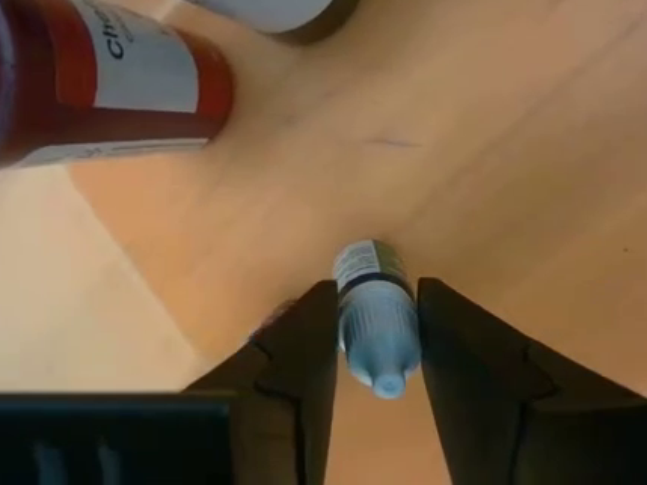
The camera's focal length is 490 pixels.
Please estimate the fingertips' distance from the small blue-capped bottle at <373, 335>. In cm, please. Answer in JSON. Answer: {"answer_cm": 1.3}
